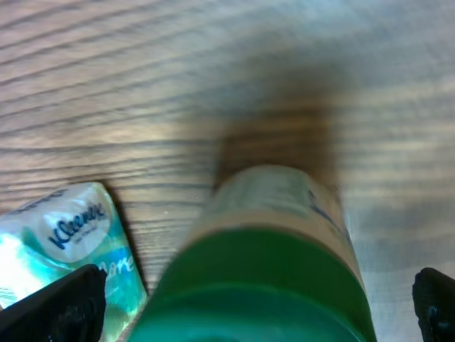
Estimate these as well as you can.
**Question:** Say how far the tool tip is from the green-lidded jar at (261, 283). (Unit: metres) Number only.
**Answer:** 0.027

